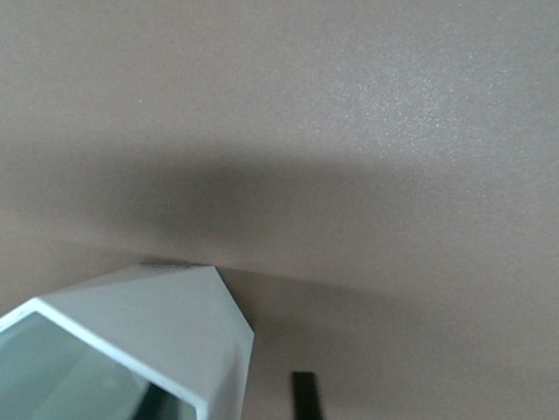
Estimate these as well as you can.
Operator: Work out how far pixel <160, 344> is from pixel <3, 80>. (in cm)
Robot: 14.5 cm
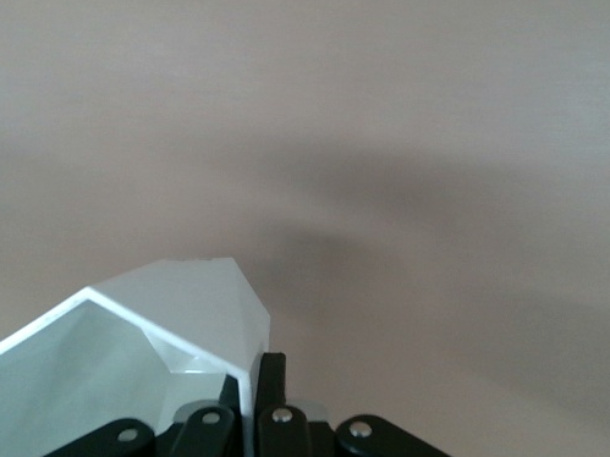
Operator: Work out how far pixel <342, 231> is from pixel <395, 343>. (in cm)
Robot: 9.1 cm
